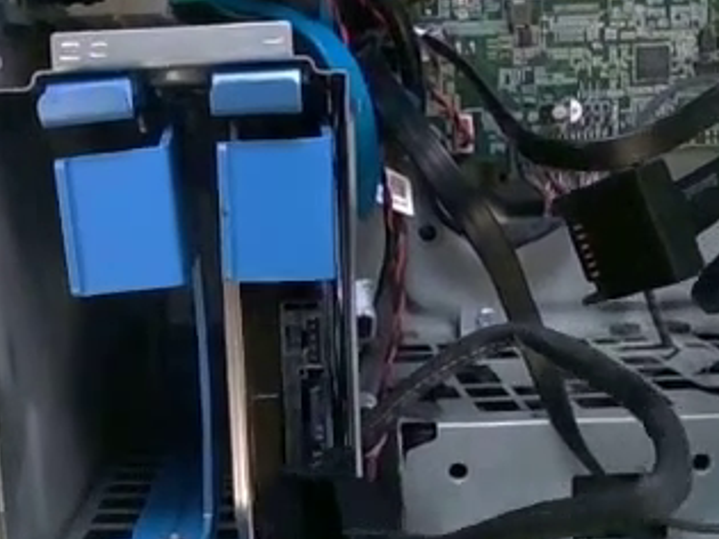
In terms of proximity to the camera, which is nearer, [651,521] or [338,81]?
[338,81]

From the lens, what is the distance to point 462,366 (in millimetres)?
257

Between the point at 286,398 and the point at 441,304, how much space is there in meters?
0.152

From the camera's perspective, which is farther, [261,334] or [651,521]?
[651,521]

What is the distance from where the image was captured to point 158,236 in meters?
0.164

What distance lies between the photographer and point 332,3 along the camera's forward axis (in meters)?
0.209

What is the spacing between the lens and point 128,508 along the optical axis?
0.781 feet

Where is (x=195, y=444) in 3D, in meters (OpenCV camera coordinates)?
(-0.052, 0.055, 0.280)

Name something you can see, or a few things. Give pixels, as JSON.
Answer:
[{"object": "black connector", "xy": [624, 229]}]

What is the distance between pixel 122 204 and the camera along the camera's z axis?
16.3 centimetres

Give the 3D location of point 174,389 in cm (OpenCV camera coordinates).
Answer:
(-6.4, 4.1, 30.5)

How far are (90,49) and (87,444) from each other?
122 mm

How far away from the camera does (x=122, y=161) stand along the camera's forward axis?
0.529 ft

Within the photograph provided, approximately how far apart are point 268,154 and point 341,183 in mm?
15

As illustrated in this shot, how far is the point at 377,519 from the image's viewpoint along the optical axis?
0.468 feet

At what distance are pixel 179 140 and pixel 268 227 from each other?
0.082 feet

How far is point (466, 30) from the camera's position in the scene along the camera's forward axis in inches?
11.64

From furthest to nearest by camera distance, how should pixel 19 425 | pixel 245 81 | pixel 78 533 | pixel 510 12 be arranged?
1. pixel 510 12
2. pixel 78 533
3. pixel 19 425
4. pixel 245 81
